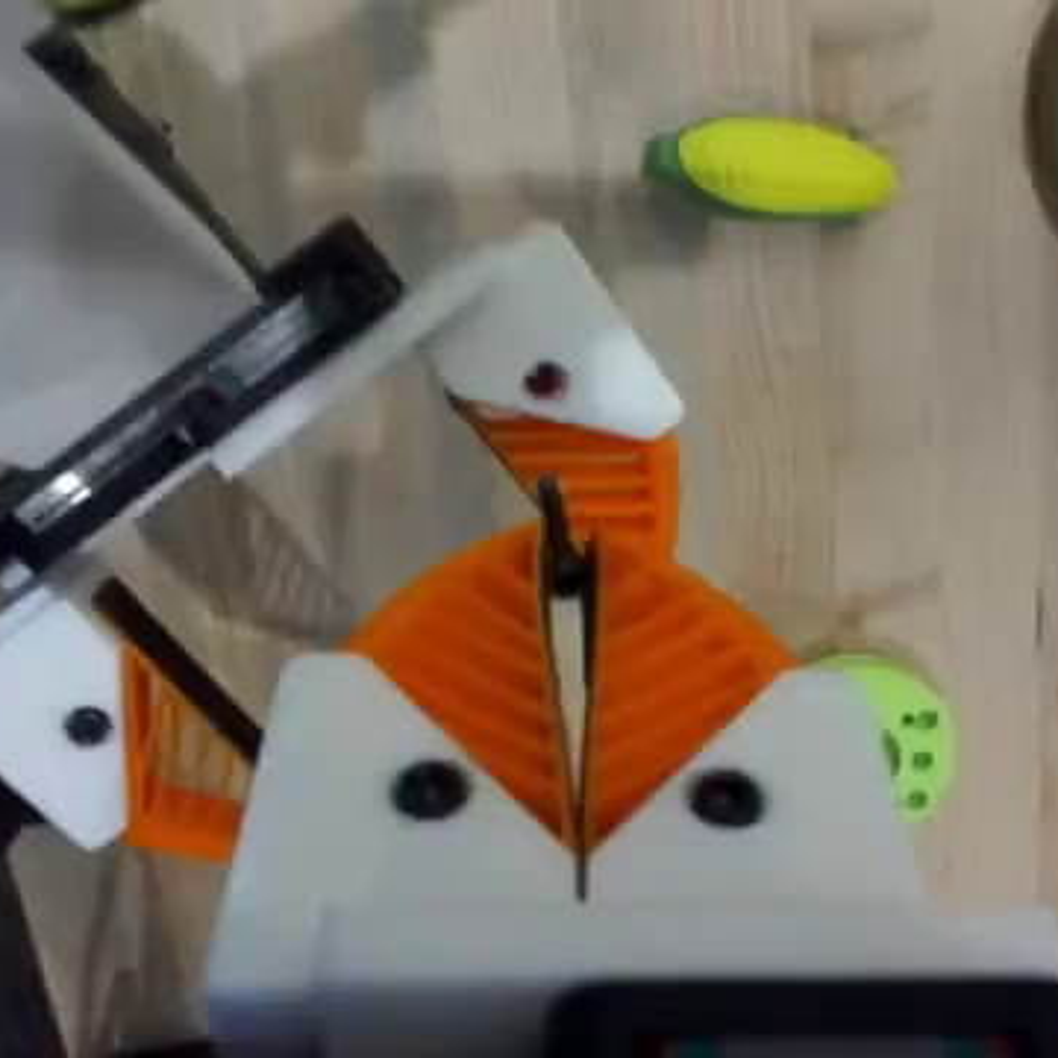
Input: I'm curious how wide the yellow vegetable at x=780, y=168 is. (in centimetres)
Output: 3.5 centimetres
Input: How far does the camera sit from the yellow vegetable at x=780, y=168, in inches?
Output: 14.7 inches
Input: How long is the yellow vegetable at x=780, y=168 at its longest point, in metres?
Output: 0.091 metres
